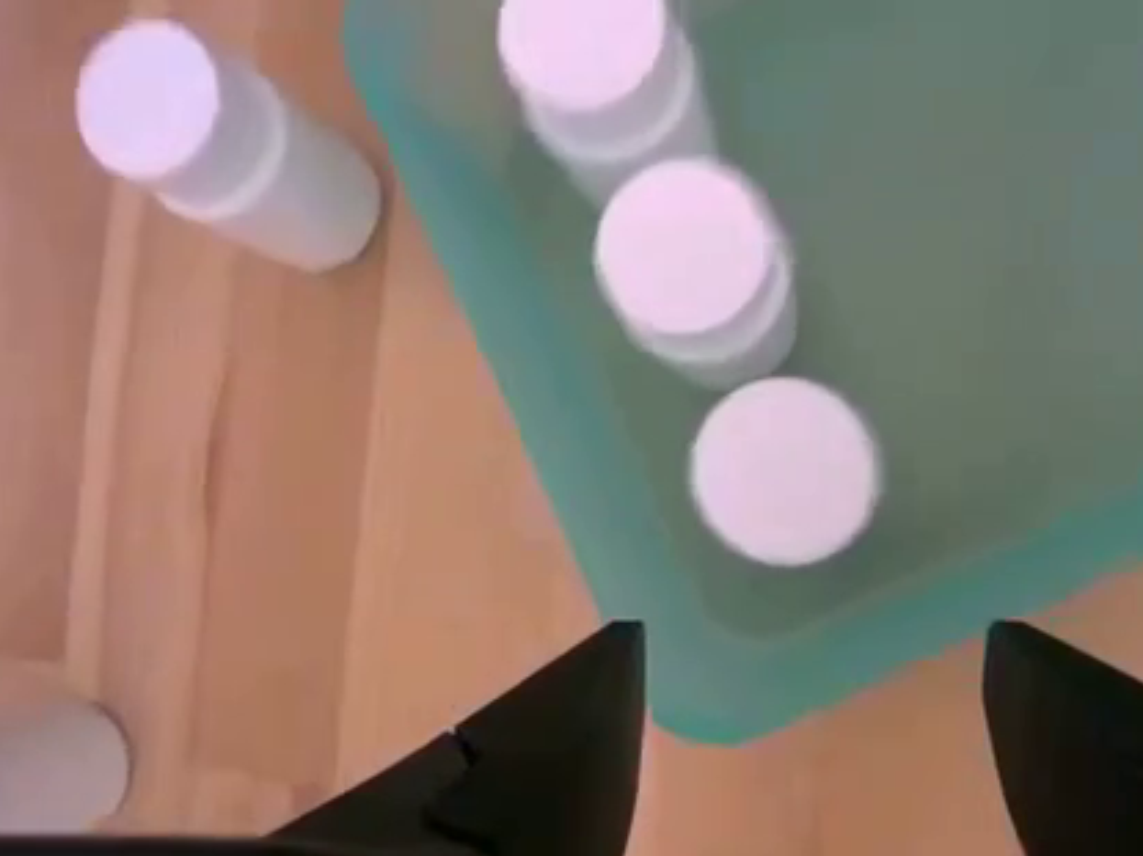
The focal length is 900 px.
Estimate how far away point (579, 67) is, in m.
0.176
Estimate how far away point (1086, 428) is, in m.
0.231
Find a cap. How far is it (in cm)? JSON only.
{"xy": [786, 455], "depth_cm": 16.8}
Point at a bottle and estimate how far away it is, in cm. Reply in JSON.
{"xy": [191, 125], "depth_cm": 19.1}
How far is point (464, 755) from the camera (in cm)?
7.1
